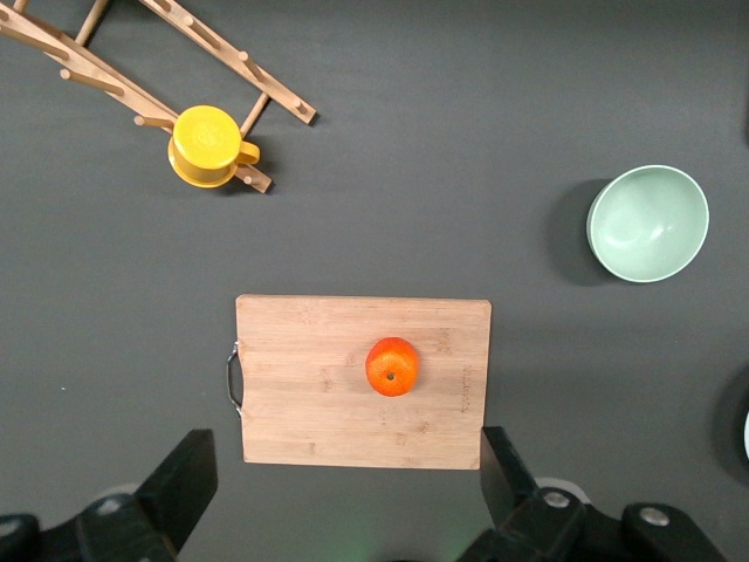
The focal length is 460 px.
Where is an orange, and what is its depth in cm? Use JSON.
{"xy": [393, 367], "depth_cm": 54.4}
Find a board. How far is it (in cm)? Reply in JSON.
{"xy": [304, 375], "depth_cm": 61.3}
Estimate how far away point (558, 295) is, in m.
0.59
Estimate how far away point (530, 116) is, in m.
0.55
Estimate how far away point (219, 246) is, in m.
0.59
